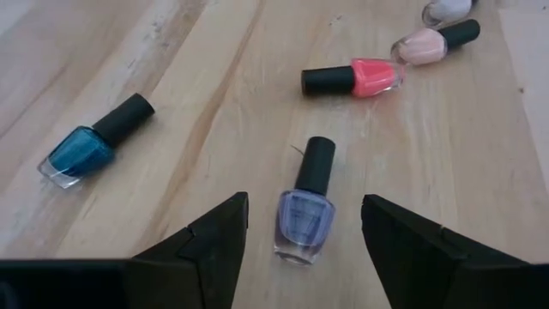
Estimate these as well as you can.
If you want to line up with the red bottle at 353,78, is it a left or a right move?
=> right
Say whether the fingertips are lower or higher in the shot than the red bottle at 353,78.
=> lower
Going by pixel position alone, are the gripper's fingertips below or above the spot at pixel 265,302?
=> above
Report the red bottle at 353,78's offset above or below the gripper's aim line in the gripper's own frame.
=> up by 41 mm
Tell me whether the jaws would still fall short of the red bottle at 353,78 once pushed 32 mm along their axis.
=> yes
